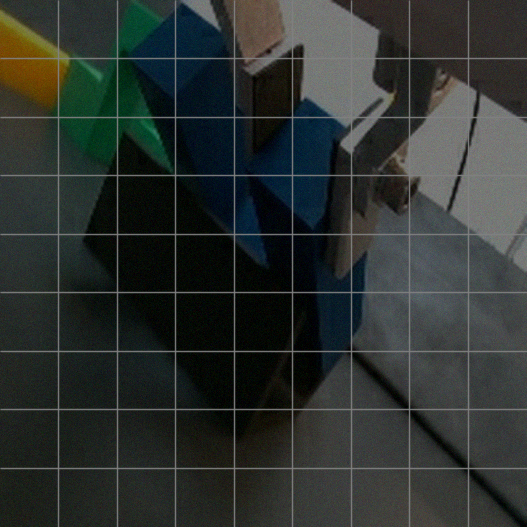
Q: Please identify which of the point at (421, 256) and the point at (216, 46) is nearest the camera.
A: The point at (216, 46).
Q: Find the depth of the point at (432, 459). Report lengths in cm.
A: 29.9 centimetres.
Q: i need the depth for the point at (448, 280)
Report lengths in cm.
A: 42.2 centimetres.
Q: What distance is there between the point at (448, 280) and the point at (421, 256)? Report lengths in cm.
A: 3.3 centimetres.
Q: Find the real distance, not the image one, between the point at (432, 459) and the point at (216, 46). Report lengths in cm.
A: 26.1 centimetres.
